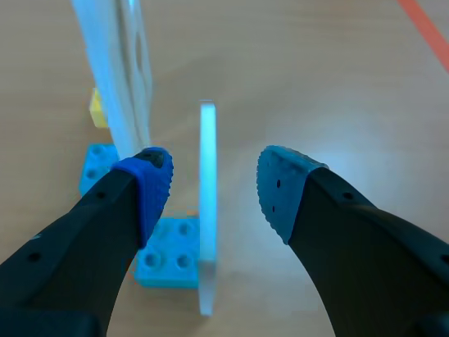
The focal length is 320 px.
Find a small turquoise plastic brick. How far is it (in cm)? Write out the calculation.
Pixel: (167, 262)
Edge pixels: (166, 287), (168, 218)
Apparent size = sqrt((168 - 166)**2 + (287 - 218)**2) = 69 px
Actual size ~ 3.4 cm
Depth = focal length * actual size / apparent size = 320 * 3.4 / 69 = 15.8 cm
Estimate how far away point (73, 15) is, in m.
0.31
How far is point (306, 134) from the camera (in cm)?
23.3
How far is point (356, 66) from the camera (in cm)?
27.6
